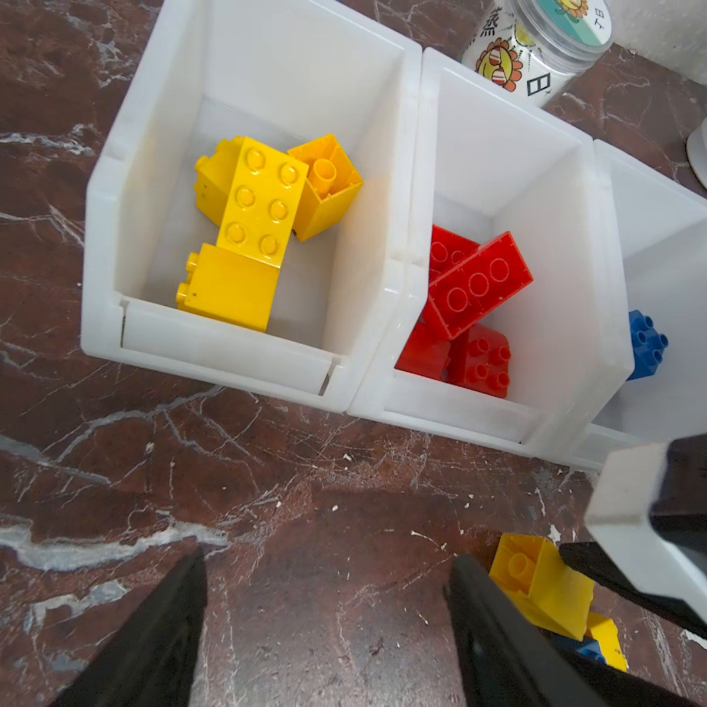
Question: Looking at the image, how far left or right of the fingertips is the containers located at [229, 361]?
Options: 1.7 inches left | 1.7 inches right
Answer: 1.7 inches left

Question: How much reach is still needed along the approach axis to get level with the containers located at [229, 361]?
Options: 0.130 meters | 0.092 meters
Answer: 0.092 meters

